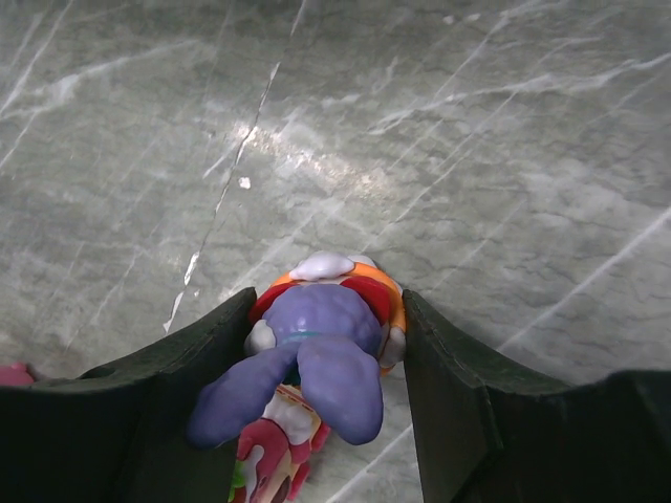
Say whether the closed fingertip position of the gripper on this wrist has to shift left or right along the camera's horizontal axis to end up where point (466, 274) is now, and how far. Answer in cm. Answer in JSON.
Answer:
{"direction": "right", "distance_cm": 6.0}

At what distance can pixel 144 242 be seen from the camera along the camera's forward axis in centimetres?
21.6

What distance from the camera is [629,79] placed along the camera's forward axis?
170mm

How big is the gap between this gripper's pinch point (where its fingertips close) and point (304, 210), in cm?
6.3

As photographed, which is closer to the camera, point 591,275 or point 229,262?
point 591,275

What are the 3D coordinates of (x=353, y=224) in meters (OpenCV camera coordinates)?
(0.005, -0.011, 0.194)

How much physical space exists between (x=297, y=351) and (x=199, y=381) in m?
0.023

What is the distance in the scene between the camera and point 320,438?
182 mm

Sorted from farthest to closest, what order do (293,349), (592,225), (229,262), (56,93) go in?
1. (56,93)
2. (229,262)
3. (592,225)
4. (293,349)

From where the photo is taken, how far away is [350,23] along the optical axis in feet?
0.637

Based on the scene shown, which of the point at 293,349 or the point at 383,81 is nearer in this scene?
the point at 293,349

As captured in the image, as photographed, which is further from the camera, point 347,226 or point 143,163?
point 143,163

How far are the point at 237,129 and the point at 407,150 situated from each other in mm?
85

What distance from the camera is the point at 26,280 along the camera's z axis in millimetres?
232

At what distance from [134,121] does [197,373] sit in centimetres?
17.9

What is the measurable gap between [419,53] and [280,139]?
76 mm

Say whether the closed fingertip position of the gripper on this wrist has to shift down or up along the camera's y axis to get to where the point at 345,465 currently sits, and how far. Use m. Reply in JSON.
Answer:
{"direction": "down", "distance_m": 0.084}

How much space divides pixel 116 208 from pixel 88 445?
192 mm

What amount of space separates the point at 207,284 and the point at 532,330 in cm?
15.5

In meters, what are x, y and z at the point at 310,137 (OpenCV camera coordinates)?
(-0.016, -0.054, 0.198)

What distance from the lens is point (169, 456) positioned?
2.96 inches

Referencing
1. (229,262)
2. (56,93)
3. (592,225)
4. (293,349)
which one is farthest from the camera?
(56,93)

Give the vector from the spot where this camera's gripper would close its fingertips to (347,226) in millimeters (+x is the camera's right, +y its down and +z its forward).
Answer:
(7, -29, 45)

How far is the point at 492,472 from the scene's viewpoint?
0.204 feet

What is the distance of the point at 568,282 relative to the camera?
0.175 metres

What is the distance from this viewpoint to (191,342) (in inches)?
3.73

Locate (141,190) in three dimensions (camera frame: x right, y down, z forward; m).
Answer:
(-0.107, -0.031, 0.217)
